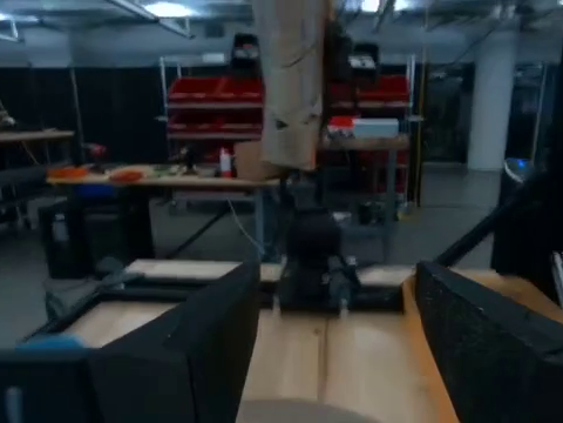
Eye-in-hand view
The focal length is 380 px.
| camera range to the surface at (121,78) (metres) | 4.76 |
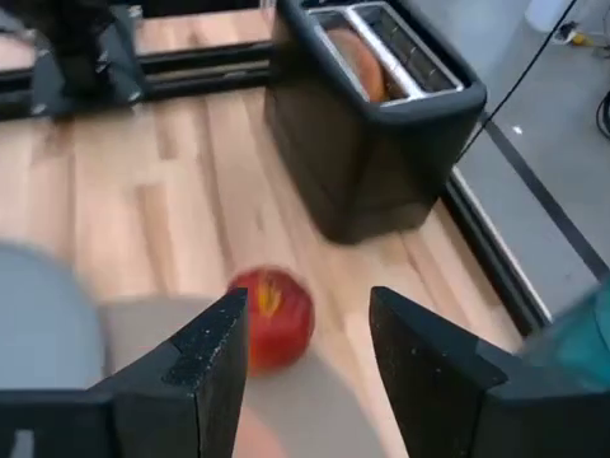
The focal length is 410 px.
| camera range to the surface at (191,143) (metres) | 0.48 |
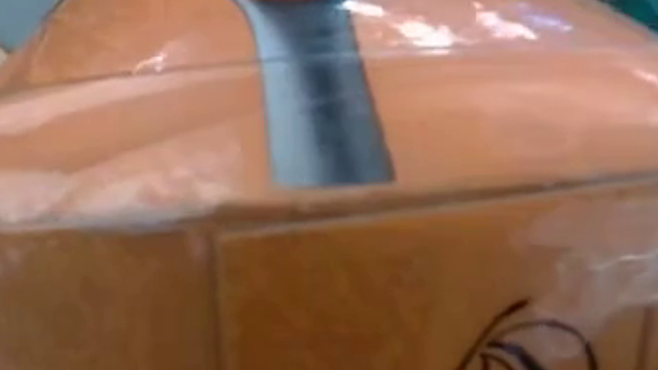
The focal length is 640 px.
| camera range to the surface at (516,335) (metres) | 0.05 |
